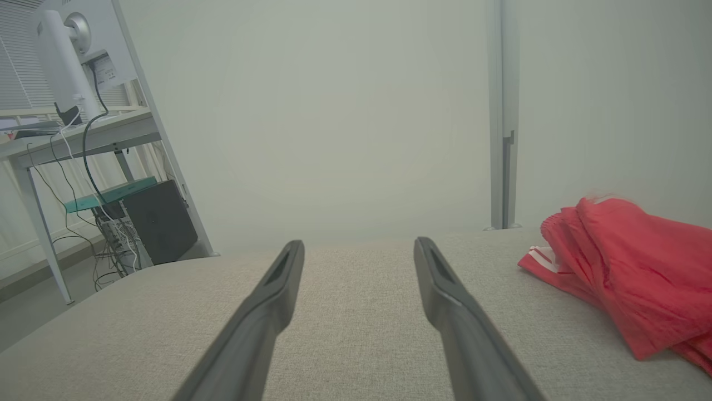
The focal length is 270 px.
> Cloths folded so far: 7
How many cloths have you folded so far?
7 cloths
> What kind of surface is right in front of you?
A light, fabric-like surface
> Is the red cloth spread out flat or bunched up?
The red cloth is bunched up in a loose heap.
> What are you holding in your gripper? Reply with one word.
Nothing
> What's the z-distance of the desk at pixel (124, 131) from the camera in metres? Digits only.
0.928
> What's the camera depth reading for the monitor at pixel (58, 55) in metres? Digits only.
0.860
